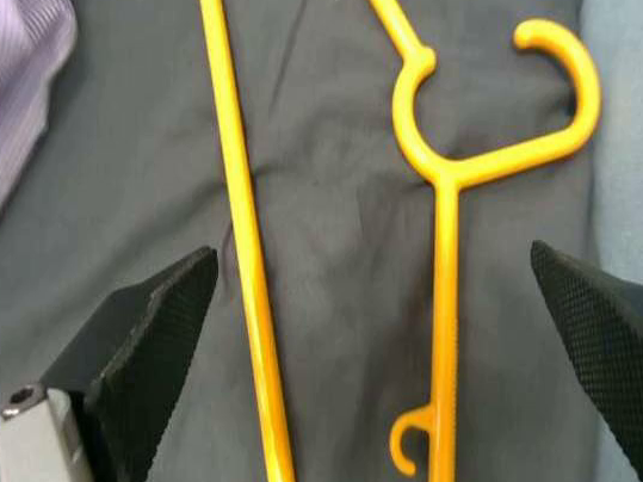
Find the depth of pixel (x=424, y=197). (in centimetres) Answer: It's roughly 17.8 centimeters from the lens.
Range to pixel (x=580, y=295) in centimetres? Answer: The camera is 9.8 centimeters from pixel (x=580, y=295).
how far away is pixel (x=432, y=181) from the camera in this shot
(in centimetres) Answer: 17.2 centimeters.
